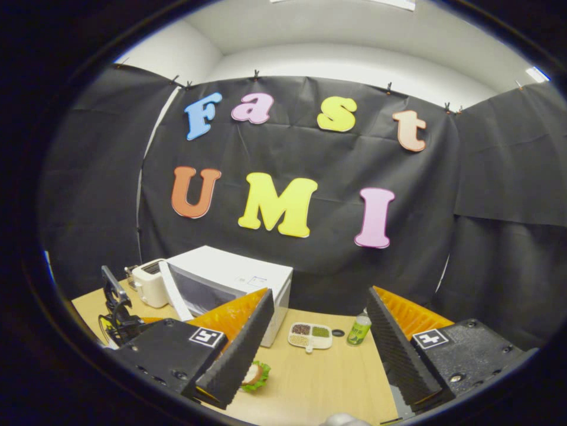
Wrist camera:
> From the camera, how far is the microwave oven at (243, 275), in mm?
588 mm.
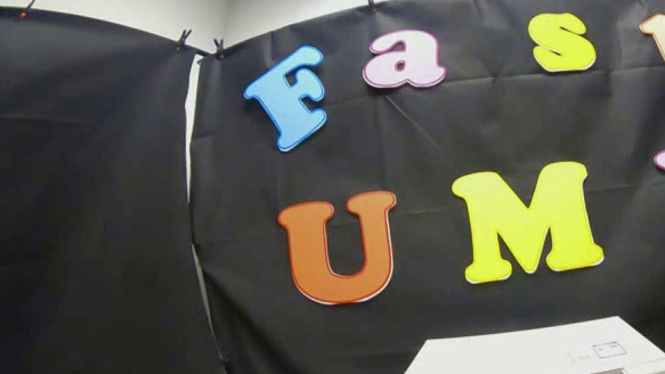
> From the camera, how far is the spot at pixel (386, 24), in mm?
999 mm.
